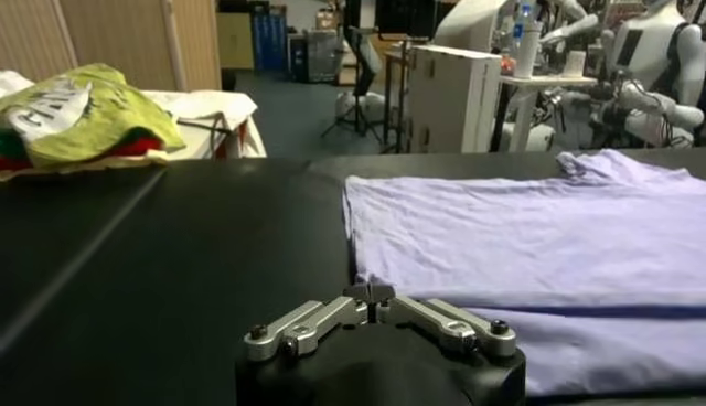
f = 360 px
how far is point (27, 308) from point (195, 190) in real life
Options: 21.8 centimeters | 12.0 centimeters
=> 21.8 centimeters
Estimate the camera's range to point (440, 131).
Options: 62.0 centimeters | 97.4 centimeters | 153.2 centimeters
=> 153.2 centimeters
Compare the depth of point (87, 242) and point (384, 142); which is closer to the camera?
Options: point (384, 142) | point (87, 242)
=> point (87, 242)
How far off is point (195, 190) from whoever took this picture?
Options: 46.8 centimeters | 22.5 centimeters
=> 46.8 centimeters
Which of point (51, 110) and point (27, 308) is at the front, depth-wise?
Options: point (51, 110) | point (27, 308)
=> point (27, 308)
